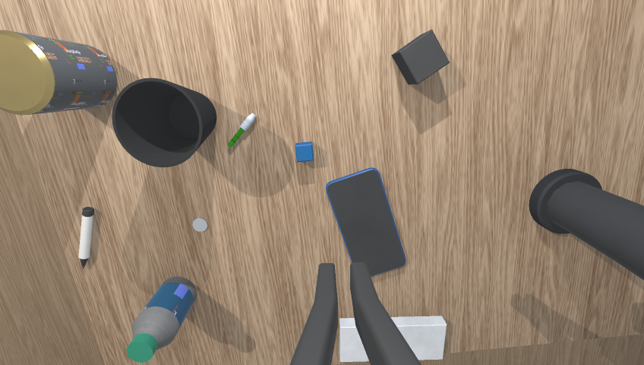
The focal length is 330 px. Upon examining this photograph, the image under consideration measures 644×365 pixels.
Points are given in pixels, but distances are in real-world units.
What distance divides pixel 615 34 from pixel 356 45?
319 millimetres

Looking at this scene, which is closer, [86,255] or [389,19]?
[389,19]

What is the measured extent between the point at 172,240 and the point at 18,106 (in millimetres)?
233

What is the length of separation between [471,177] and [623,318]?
362 mm

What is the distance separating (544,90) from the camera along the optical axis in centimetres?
42.1

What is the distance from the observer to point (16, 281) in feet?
4.385

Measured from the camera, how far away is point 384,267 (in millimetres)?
478

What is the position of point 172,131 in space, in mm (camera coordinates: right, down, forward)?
(-187, -63, 411)

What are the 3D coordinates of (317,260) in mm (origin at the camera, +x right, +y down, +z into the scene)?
(-6, 114, 482)

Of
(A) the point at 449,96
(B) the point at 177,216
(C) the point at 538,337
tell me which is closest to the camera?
(A) the point at 449,96

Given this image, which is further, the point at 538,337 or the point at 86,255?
the point at 538,337

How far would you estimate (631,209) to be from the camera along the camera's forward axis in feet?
1.117

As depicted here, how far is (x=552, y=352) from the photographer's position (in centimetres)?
150.6

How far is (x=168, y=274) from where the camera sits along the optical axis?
482mm

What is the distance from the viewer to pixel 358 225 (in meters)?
0.458

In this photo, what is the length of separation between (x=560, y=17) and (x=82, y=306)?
69.89 inches

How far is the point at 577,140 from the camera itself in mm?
440
